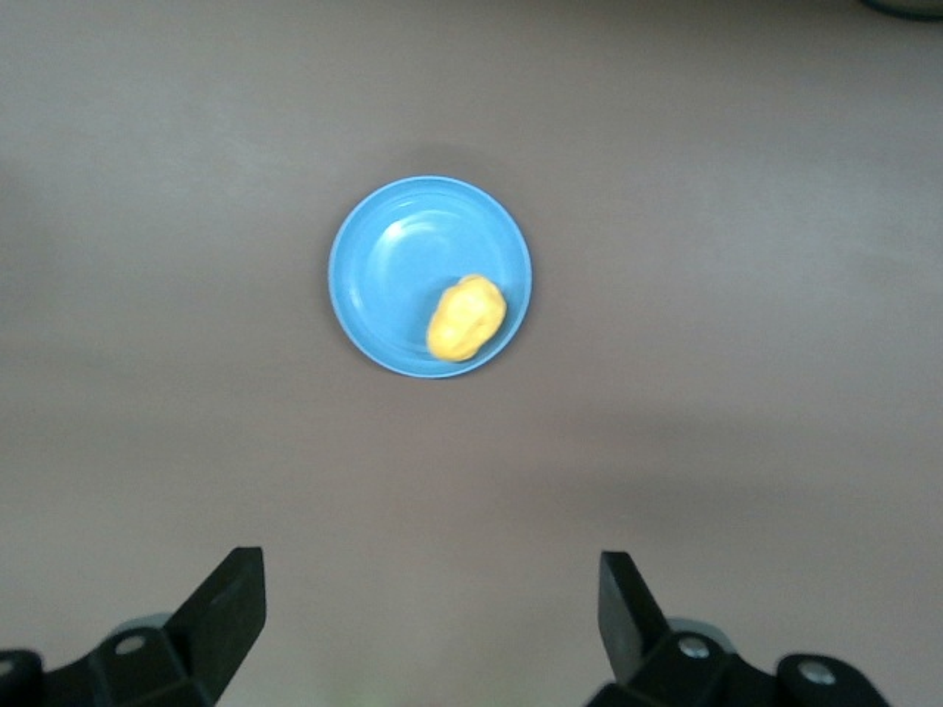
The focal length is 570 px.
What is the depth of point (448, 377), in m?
0.599
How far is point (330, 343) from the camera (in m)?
0.591
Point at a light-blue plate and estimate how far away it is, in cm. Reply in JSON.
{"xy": [428, 231], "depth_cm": 57.8}
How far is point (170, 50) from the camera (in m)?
0.538
